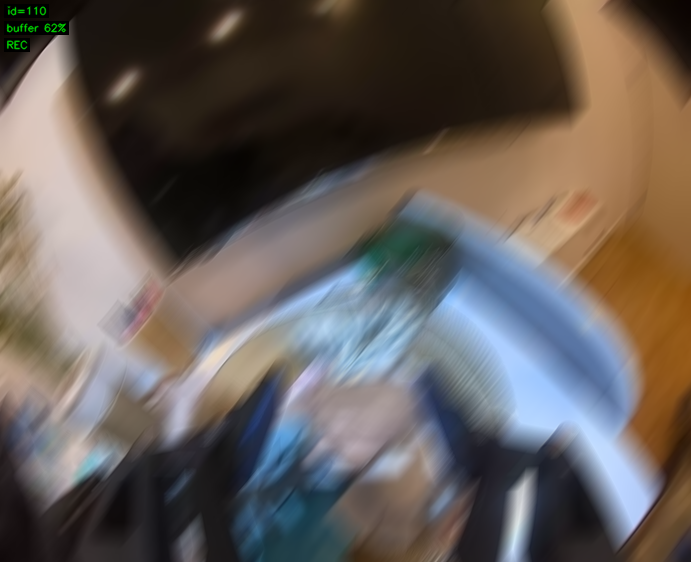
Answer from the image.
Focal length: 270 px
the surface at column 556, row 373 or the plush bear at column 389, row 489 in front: the plush bear at column 389, row 489
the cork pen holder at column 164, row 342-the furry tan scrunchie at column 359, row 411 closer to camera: the furry tan scrunchie
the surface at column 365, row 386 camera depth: 16.1 centimetres
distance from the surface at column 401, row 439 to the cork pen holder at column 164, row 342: 36.5 centimetres
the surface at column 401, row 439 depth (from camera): 14.7 centimetres
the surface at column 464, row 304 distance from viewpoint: 31.1 centimetres
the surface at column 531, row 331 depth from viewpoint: 24.3 centimetres
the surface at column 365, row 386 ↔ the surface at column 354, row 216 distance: 34.6 centimetres
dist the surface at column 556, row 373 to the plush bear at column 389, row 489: 21.0 centimetres
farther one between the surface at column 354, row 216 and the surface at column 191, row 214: the surface at column 354, row 216
